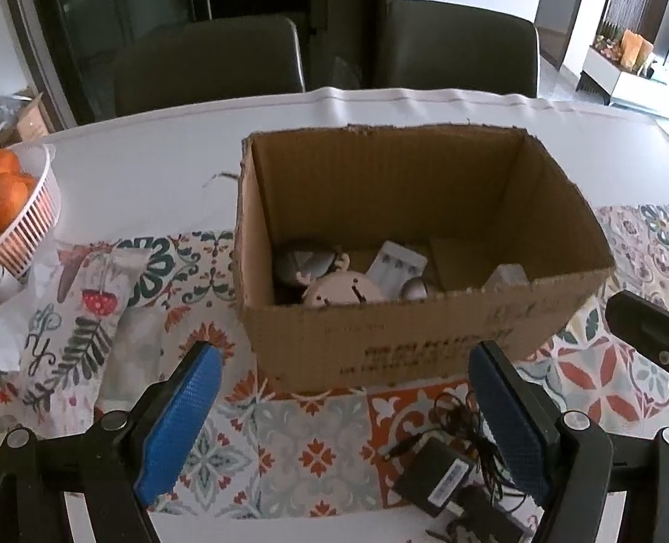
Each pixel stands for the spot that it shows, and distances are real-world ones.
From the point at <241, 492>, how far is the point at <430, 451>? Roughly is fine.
Approx. 6 inches
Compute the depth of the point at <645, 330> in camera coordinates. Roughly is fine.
Approx. 4 inches
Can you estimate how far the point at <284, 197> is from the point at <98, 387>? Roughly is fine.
Approx. 9 inches
